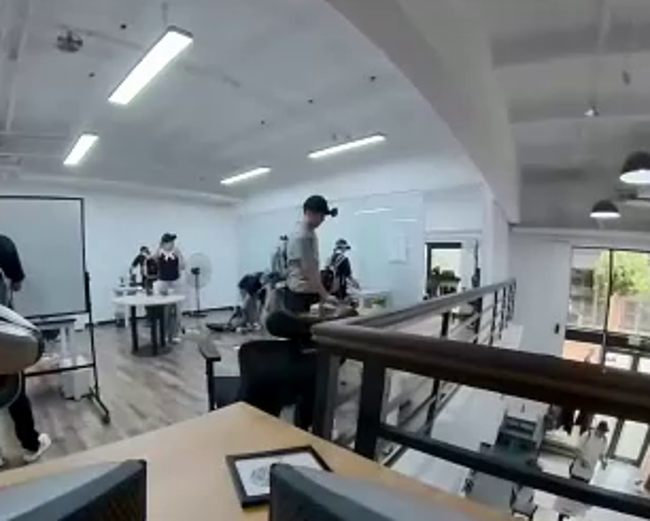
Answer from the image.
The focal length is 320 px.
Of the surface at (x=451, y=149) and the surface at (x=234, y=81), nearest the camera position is the surface at (x=234, y=81).
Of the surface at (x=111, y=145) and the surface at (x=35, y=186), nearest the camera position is the surface at (x=35, y=186).
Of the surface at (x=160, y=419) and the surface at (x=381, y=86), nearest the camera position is the surface at (x=160, y=419).
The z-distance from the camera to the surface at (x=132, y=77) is 2.25 m.
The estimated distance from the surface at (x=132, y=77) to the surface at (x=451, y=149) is 4.53 m.
